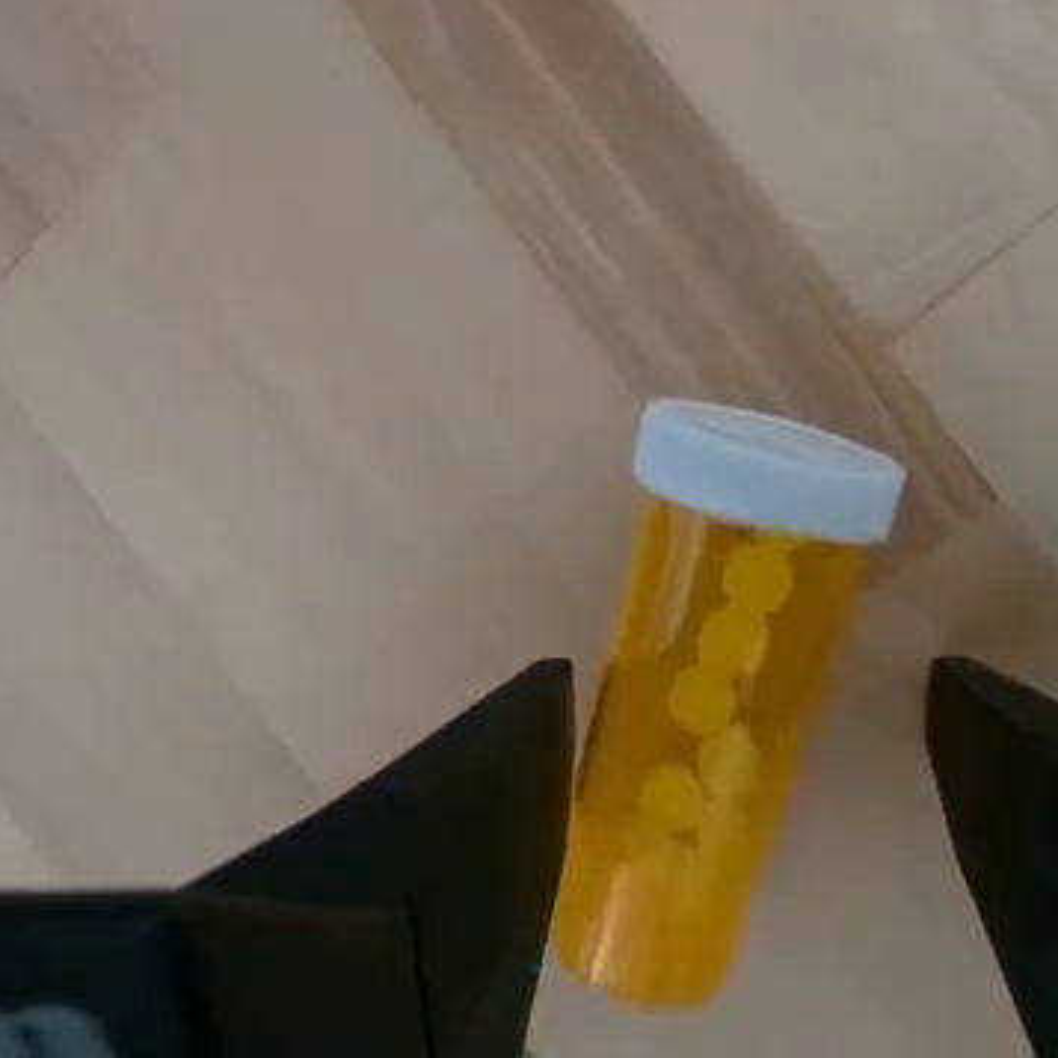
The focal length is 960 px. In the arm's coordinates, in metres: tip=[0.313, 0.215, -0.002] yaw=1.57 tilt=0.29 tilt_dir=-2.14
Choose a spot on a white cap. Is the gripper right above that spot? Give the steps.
White cap: pixel (769, 472)
Spot straight below the gripper: (750, 693)
Gap right in the picture ≈ 0.004 m
Gap up in the picture ≈ 0.028 m
Picture right, in the arm's axes = (cos(yaw), sin(yaw)) = (cos(1.57), sin(1.57)) = (0.001, 1.000)
Picture up, in the arm's axes = (-sin(yaw), cos(yaw)) = (-1.000, 0.001)
Move = gap right × picture right + gap up × picture up = 0.004 × (0.001, 1.000) + 0.028 × (-1.000, 0.001) = (-0.028, 0.004) m
New position = tip + move = (0.313, 0.215) + (-0.028, 0.004) = (0.285, 0.219) m
Distance to move = √((-0.028)² + 0.004²) = 0.028 m
Lined up (within 0.02 m)? 0.028 ≥ 0.02, so no
